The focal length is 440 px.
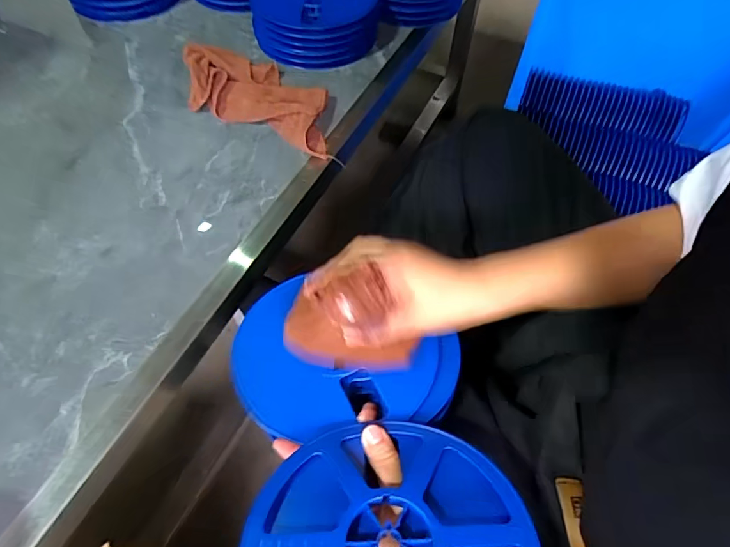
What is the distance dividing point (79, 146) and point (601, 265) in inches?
22.37

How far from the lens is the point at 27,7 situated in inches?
34.45

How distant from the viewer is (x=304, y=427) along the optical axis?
34.2 cm

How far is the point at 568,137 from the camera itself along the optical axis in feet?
2.857

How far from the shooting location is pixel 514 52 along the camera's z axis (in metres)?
1.492

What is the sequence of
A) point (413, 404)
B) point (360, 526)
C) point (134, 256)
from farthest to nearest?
1. point (134, 256)
2. point (413, 404)
3. point (360, 526)

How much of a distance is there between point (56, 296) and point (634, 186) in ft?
2.977

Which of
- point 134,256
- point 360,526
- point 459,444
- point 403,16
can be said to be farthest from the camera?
point 403,16

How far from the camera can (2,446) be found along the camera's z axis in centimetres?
34.6

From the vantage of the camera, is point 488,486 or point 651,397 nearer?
point 651,397

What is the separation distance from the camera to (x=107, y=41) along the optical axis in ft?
2.085

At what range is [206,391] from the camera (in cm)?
74.9

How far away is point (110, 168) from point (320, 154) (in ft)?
0.784

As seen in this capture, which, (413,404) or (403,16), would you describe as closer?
(413,404)

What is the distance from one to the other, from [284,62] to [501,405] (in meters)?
0.515

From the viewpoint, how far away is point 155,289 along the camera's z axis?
0.428 meters

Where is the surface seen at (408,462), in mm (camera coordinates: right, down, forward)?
(31, 137, 320)

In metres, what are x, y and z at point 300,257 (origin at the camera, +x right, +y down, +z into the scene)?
(-0.140, -0.034, 0.962)

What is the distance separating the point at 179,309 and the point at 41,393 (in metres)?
0.126

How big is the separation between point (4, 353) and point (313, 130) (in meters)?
0.385

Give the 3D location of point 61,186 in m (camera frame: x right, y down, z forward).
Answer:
(-0.339, -0.097, 0.493)

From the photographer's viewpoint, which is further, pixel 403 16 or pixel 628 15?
pixel 628 15

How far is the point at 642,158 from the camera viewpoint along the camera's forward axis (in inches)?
33.07
